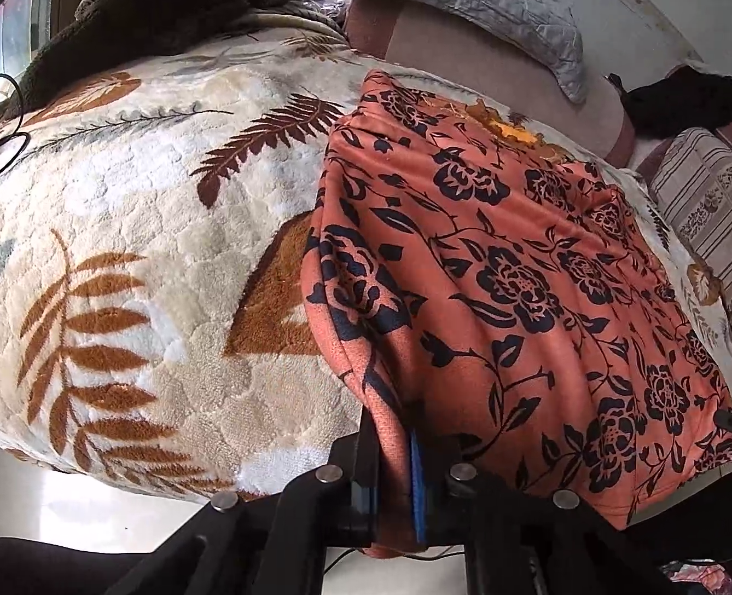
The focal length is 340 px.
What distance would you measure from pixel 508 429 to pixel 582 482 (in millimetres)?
75

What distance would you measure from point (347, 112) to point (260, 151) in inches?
5.60

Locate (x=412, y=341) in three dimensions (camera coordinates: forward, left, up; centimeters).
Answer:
(12.9, -1.8, -1.7)

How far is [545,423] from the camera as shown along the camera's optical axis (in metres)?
0.157

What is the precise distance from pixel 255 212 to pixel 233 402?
0.351ft

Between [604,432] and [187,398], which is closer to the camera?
[187,398]

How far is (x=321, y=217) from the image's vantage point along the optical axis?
170 millimetres

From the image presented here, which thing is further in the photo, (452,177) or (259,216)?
(452,177)

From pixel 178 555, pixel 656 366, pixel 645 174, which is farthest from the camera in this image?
pixel 645 174

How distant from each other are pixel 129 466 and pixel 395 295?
158mm

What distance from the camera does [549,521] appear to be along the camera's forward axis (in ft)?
0.168

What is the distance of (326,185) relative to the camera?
19.6 cm

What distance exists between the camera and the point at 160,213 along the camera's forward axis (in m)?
0.162

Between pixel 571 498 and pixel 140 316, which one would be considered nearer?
pixel 571 498

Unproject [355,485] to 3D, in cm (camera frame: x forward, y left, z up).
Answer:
(7.1, 0.3, -4.4)

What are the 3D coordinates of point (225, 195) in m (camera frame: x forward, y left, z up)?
(0.183, 0.084, 0.061)

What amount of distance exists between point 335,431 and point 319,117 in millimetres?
274

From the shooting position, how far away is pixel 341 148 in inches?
9.41

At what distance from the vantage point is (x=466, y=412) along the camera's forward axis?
0.143 meters

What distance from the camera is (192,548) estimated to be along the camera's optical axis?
4.9 centimetres

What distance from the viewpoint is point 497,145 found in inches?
13.15

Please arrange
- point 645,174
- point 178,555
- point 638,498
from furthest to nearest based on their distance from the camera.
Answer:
point 645,174 > point 638,498 > point 178,555

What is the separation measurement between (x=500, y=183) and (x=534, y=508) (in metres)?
0.253
